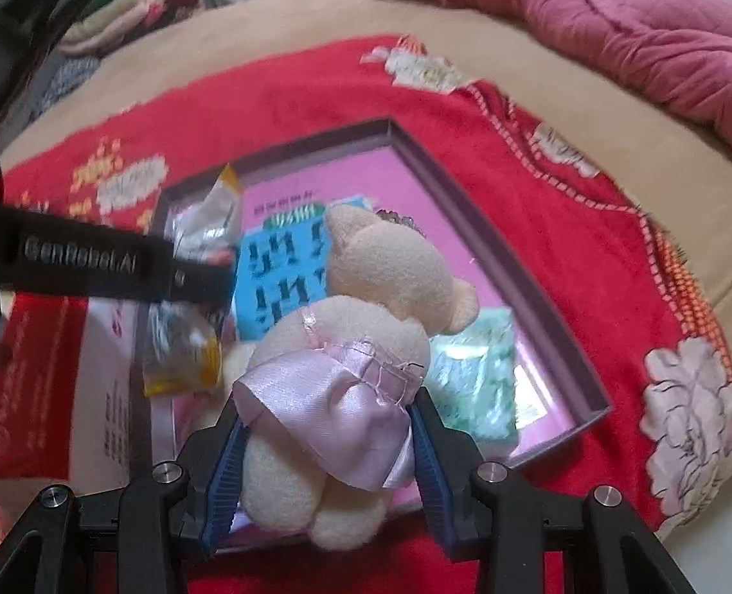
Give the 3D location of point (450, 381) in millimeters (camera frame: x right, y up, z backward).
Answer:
(38, -37, -172)

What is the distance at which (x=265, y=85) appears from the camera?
1.613 feet

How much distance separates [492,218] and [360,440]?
0.712 ft

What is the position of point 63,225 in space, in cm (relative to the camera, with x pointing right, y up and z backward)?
(-6.9, 1.7, -7.1)

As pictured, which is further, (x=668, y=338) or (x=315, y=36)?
(x=315, y=36)

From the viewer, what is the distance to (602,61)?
0.439 meters

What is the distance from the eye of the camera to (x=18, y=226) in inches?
2.36

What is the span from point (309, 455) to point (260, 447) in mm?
13

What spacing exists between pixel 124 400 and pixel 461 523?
0.184m

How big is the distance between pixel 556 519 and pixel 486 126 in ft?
1.156

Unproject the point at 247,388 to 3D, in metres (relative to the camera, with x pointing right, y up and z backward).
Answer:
(-0.029, -0.023, -0.094)

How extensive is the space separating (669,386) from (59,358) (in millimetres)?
319

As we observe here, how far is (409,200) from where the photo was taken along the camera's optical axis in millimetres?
300

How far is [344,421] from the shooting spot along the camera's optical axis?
0.092 meters

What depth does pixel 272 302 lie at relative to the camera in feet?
0.830

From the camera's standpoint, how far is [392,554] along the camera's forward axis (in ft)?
0.496

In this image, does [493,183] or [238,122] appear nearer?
[493,183]

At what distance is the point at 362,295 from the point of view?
118mm

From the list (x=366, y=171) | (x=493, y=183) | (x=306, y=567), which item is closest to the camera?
(x=306, y=567)

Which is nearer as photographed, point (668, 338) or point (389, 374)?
point (389, 374)

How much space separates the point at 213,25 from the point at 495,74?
107.5 cm

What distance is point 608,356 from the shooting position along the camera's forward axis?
0.191 meters

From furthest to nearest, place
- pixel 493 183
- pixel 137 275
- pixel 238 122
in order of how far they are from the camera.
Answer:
pixel 238 122, pixel 493 183, pixel 137 275
